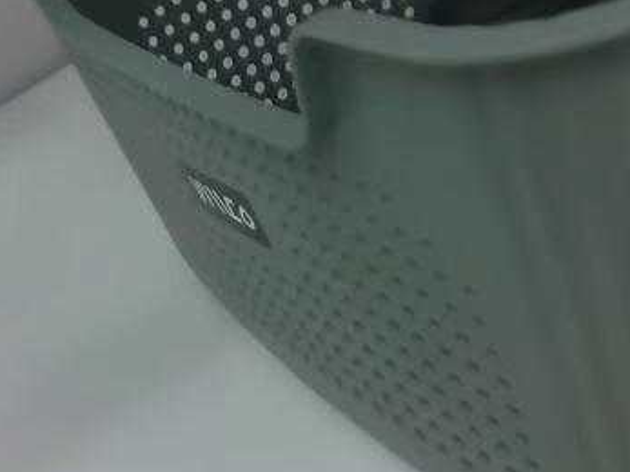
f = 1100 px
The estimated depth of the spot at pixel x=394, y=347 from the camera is 312 millimeters.
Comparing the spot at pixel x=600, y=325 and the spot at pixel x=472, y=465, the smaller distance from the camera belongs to the spot at pixel x=600, y=325.
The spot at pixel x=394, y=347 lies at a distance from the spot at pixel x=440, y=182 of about 91 millimeters.
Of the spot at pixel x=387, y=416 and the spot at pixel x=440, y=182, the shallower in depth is the spot at pixel x=440, y=182.
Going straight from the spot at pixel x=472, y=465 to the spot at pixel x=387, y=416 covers 40 millimeters.
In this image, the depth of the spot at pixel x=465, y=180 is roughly 224 millimeters.
